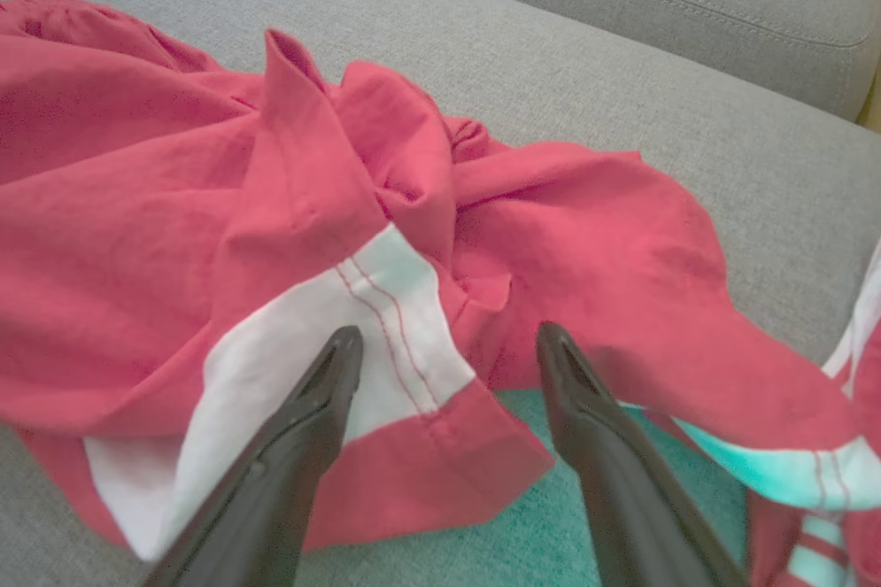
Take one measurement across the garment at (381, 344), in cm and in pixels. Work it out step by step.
Actual size ≈ 12.8 cm
Opposite edges: (362, 62), (394, 534)
Size in pixels = sqrt((394 - 362)^2 + (534 - 62)^2) = 473 px
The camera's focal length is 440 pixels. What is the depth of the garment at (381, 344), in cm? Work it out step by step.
Depth = focal length * actual size / size in pixels = 440 * 12.8 / 473 = 11.9 cm
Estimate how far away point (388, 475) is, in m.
0.10
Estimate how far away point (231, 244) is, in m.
0.10
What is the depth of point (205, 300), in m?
0.11
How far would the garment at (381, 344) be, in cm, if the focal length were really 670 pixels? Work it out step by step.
Depth = focal length * actual size / size in pixels = 670 * 12.8 / 473 = 18.1 cm
